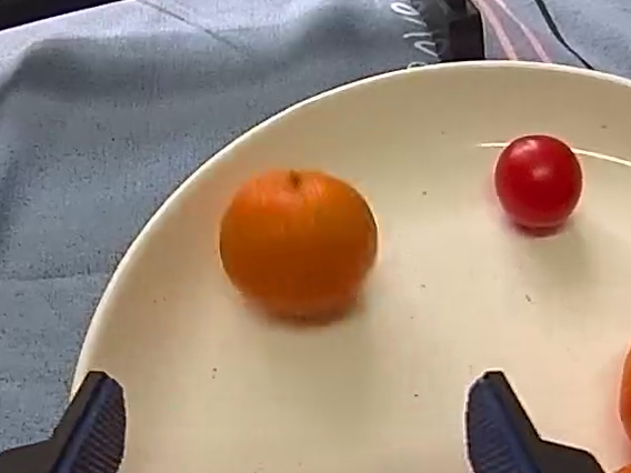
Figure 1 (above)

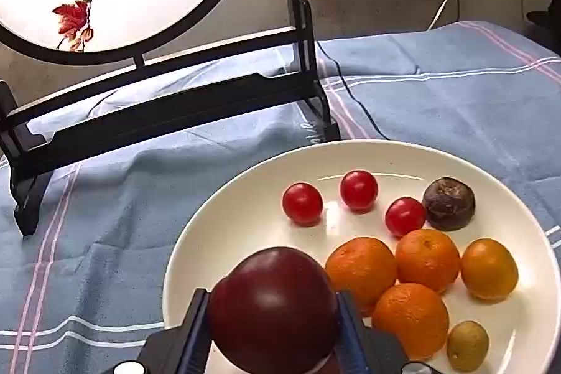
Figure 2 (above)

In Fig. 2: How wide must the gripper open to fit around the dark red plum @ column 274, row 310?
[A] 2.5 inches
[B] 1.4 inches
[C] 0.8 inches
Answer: [B]
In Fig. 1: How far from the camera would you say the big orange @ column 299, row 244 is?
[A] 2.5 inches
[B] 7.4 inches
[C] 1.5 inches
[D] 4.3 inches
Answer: [B]
